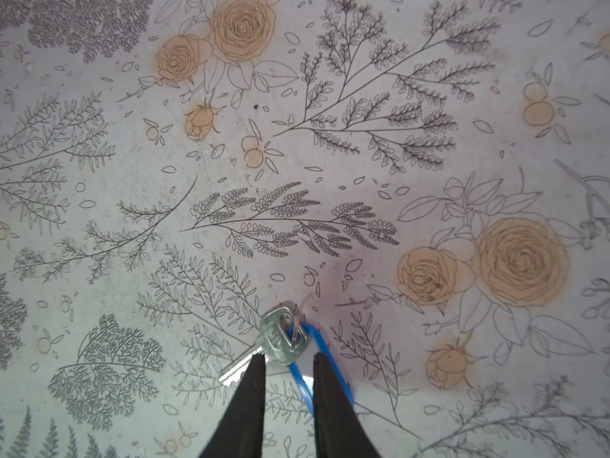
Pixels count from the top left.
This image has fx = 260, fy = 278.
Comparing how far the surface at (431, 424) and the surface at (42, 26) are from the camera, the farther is the surface at (42, 26).
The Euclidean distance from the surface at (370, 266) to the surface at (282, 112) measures 9 centimetres.
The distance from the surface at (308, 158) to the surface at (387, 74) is 6 centimetres.
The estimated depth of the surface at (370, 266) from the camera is 13 centimetres.
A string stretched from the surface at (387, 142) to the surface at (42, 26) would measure 23 centimetres.
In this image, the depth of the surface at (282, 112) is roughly 14 centimetres.
